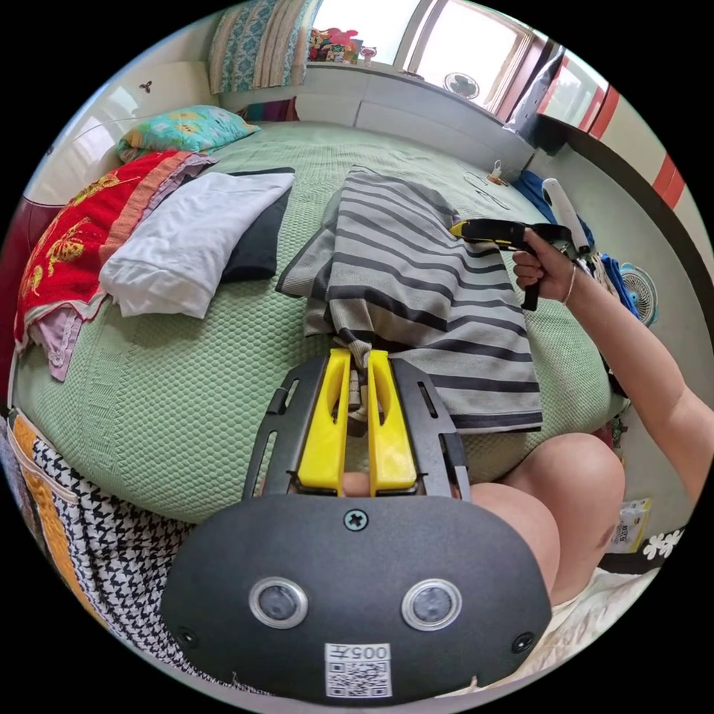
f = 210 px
How far off is the green bed cover at (186, 387) from whoever took this picture?

0.187m

Let me know whether point (529, 255) is farther from the camera than 0.5m. Write 1 for yes and 0 for no.

0

So how far away from us is point (236, 349) in this picture?

0.215m

Checking: how far is point (203, 361) from my camera right now?

0.202m

Of point (257, 207) and point (248, 445), which has the smaller depth?

point (248, 445)

